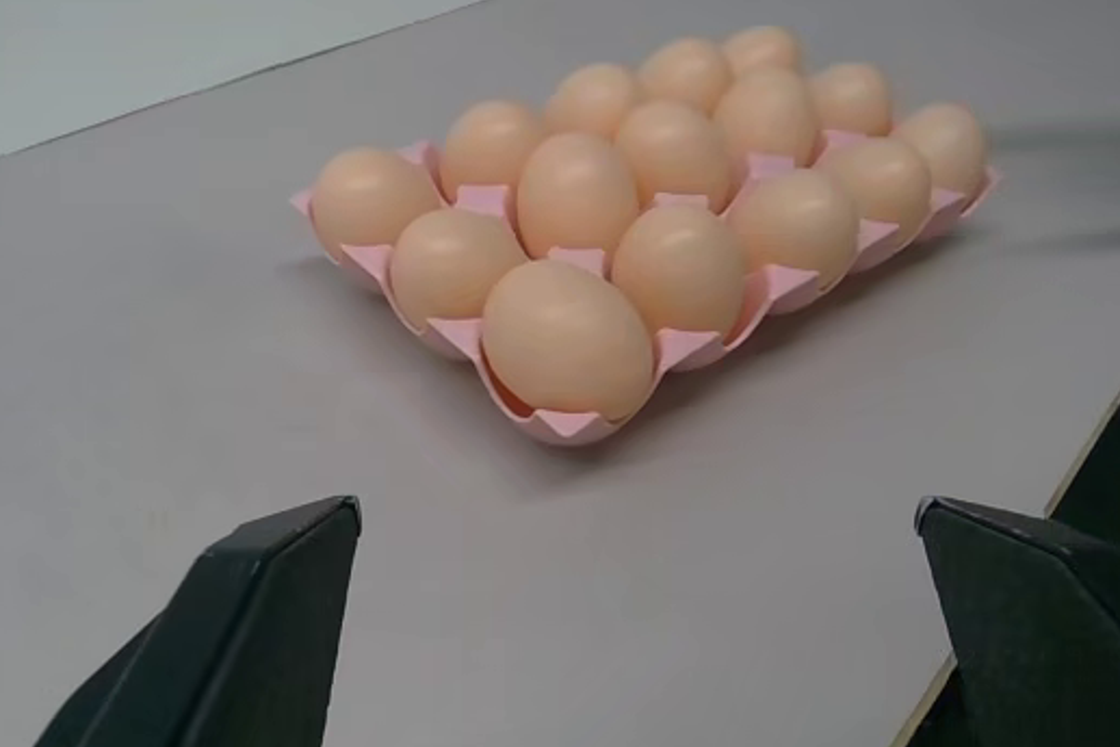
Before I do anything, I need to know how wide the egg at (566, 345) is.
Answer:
4.6 cm.
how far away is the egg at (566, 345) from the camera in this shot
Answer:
21.9 cm.
